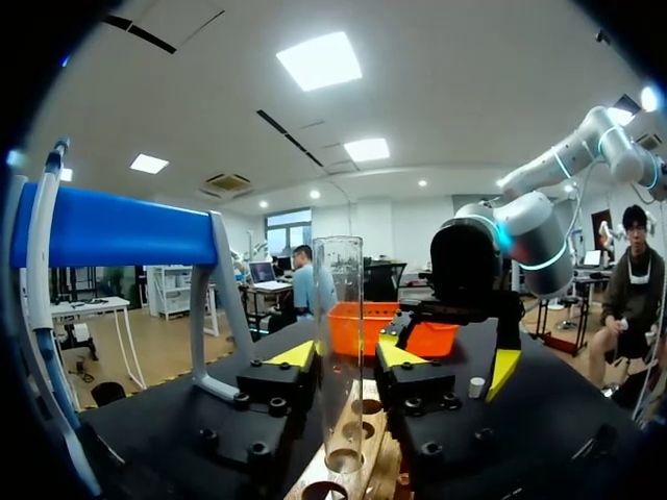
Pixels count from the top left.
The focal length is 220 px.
| front-most of the point at x=381, y=233, the point at x=448, y=151 | The point at x=448, y=151. |
| the point at x=338, y=130 camera depth | 248 centimeters. |
| the point at x=188, y=163/the point at x=371, y=307 farther from lens | The point at x=188, y=163. |
| front-most of the point at x=476, y=123, the point at x=301, y=178 | The point at x=476, y=123. |
